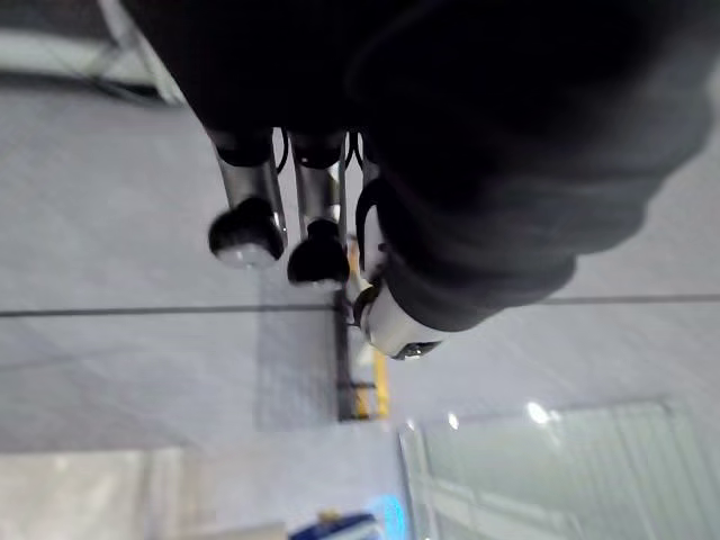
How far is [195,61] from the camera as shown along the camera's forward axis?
0.080 meters

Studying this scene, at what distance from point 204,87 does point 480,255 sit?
0.271 feet

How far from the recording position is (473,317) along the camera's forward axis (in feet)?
0.314

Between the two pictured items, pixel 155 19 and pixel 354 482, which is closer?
pixel 155 19

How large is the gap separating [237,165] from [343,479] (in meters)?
0.477

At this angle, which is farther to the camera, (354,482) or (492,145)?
(354,482)

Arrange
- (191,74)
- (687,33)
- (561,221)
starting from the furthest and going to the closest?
(191,74)
(561,221)
(687,33)

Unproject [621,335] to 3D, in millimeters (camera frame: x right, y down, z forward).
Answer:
(494, 106, 672)

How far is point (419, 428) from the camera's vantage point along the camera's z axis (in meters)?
0.523

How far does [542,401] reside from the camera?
58.7 centimetres

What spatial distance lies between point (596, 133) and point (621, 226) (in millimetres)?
28

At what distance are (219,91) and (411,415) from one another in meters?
0.517

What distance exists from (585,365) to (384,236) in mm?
696

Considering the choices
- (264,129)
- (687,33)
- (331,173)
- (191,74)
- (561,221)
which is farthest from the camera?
(331,173)

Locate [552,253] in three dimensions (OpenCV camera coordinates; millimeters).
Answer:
(38, -6, 70)

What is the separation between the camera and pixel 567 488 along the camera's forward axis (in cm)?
55.5

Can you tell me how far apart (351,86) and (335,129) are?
0.136 ft

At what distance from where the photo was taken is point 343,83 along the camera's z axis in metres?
0.072

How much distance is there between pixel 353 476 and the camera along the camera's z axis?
1.573ft

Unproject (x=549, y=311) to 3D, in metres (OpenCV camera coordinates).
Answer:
(0.343, 0.056, 0.652)

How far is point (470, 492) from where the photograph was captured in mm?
512

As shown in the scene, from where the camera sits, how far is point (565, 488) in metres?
0.553
